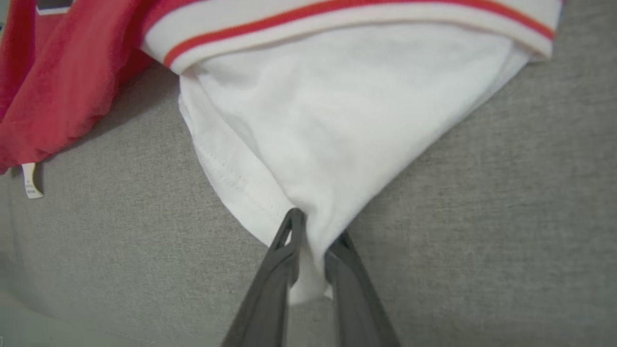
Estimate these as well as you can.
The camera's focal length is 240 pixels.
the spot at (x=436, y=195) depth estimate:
3 in.
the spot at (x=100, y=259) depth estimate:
6 in.
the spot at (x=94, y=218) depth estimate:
6 in.
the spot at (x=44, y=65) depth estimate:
5 in.
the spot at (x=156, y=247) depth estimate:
5 in.
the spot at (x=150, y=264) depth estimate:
5 in.
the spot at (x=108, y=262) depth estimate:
6 in.
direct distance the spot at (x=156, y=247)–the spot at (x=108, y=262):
2 in.
